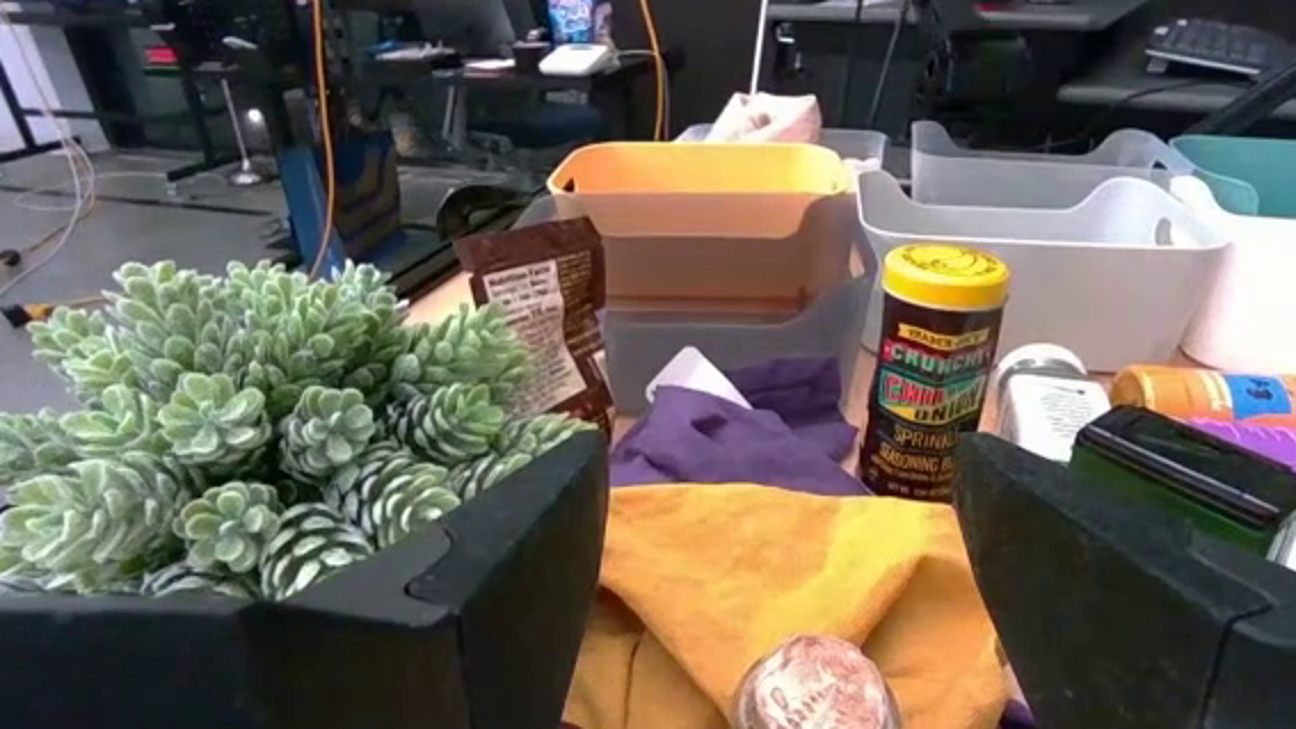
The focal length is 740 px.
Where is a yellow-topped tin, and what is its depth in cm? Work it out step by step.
Position in the image: (933, 275)
Opposite edges: (883, 269), (1005, 283)
Span in pixels = √((1005 − 883)² + (283 − 269)²) = 123 px
True span ≈ 4.7 cm
Depth = focal length × true span / span in pixels = 740 × 4.7 / 123 = 28.3 cm
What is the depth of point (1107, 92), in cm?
89.7
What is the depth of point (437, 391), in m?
0.183
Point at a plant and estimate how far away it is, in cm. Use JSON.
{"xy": [280, 435], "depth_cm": 17.1}
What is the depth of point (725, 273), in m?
0.503
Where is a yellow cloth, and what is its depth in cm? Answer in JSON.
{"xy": [741, 563], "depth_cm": 24.6}
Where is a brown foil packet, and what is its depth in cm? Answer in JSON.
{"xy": [538, 263], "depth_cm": 26.5}
